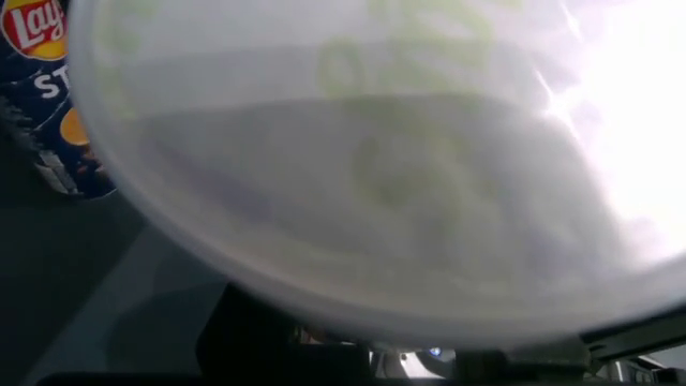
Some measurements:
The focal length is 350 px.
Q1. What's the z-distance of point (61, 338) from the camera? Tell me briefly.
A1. Approximately 9.4 inches.

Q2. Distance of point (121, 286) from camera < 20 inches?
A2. yep

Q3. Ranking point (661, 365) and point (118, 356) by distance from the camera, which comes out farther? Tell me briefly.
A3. Probably point (661, 365).

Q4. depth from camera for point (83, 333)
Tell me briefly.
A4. Maybe 9.5 inches.

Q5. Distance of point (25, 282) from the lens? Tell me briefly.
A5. Looks like 9.9 inches.

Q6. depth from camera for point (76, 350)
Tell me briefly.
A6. Point (76, 350) sits about 9.3 inches away.

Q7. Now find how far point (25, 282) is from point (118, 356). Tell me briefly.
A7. My estimate is 3.6 inches.

